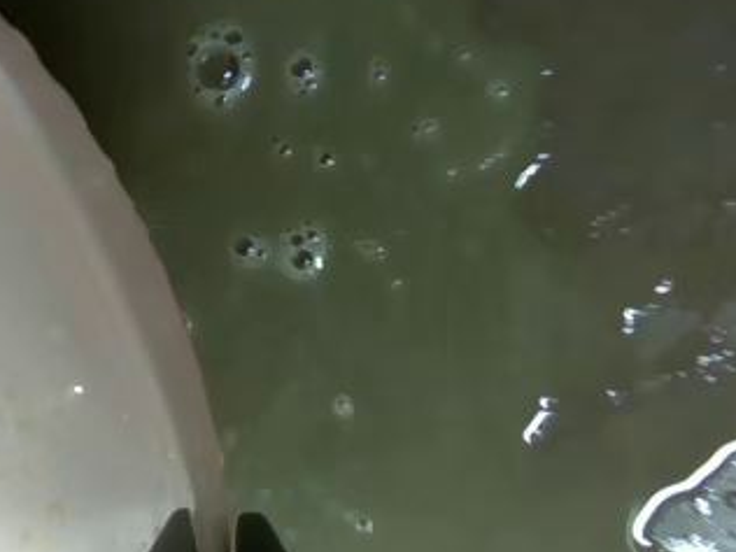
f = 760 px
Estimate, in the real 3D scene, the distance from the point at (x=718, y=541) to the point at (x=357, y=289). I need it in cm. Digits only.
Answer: 8.0
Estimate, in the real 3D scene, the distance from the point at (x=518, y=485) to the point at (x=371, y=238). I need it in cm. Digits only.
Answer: 5.5
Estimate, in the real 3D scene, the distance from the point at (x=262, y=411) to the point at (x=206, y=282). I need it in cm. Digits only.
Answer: 2.8
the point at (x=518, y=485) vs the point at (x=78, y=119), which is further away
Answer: point at (x=518, y=485)
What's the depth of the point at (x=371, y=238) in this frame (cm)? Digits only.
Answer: 13.6
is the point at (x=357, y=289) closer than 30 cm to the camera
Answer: Yes
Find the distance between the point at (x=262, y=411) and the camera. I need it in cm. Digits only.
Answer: 14.6
